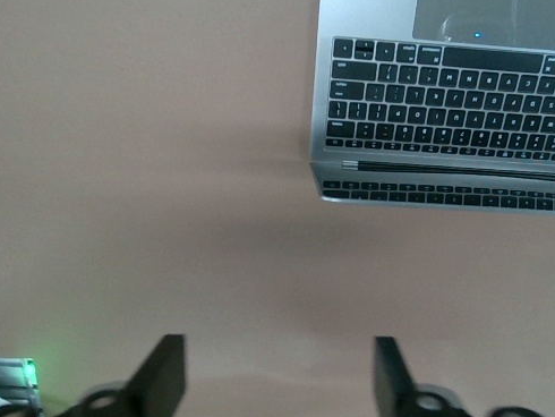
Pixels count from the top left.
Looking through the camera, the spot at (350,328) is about 514 millimeters away.
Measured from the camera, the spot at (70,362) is 551 millimeters away.
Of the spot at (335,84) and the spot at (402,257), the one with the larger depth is the spot at (402,257).
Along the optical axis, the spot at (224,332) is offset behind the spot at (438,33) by 150 millimeters.
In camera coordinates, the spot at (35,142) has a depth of 437 millimeters.
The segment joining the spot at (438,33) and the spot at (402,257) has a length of 232 millimeters.
